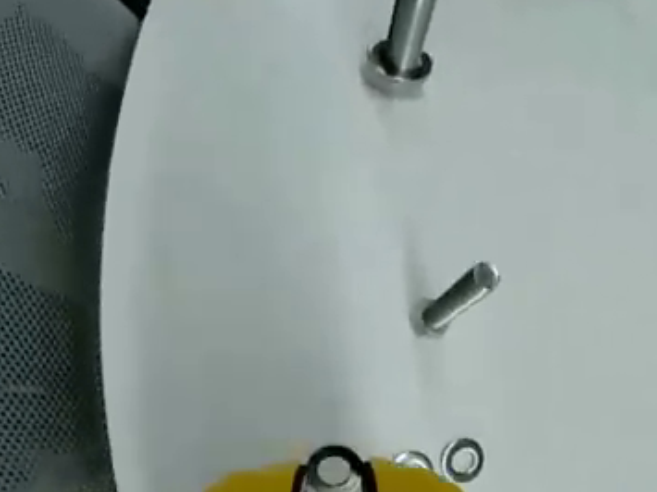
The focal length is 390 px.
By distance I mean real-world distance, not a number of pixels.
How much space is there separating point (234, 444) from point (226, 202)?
112 mm

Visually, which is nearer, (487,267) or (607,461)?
(487,267)

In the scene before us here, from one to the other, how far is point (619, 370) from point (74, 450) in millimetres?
297

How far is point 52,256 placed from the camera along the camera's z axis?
0.583 feet

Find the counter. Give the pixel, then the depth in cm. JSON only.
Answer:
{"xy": [254, 272], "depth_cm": 17.3}

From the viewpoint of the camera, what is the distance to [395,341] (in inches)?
6.50

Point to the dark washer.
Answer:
(334,468)

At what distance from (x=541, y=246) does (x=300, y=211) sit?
5.01 inches

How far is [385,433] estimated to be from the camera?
150 millimetres

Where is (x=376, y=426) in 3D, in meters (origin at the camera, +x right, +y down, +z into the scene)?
(0.021, 0.075, 0.151)

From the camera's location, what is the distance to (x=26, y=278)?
0.16 meters

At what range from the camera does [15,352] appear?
14.1cm

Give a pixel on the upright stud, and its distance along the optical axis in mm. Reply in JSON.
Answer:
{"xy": [406, 30], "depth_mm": 175}

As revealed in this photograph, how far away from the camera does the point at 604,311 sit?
0.18 meters

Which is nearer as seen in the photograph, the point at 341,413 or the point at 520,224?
the point at 341,413

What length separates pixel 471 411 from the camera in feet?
0.51

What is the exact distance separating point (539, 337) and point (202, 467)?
0.550 feet

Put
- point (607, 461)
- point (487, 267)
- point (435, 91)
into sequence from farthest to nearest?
point (435, 91) > point (607, 461) > point (487, 267)

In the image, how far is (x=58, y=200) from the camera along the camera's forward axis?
18.7cm

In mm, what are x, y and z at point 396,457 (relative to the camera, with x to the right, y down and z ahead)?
(30, 88, 145)
